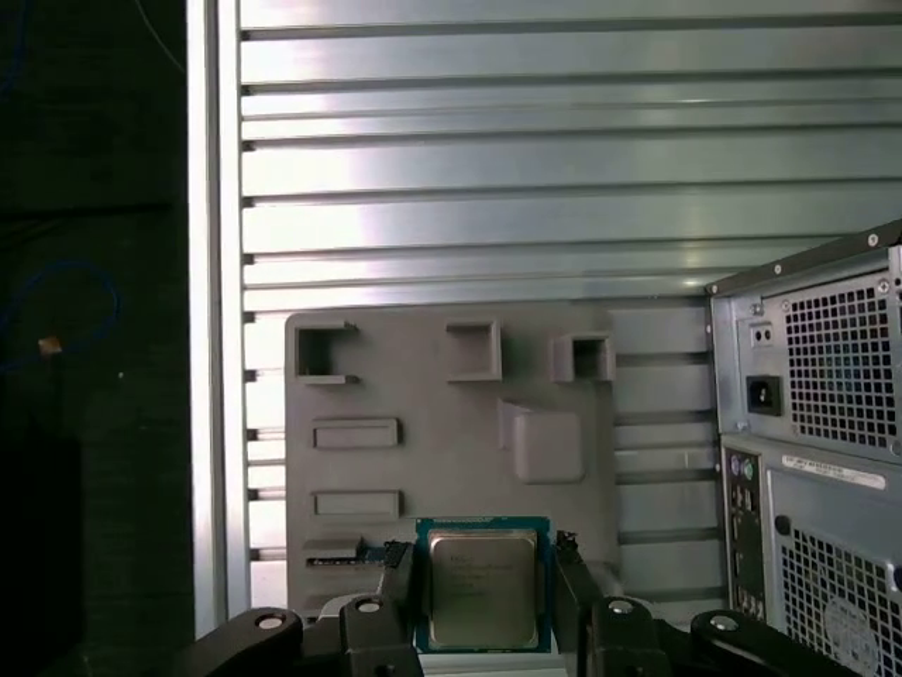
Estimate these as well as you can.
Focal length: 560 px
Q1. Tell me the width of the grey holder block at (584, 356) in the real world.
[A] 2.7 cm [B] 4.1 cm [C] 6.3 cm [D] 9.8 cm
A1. [B]

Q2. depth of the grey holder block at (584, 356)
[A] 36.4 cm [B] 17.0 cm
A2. [A]

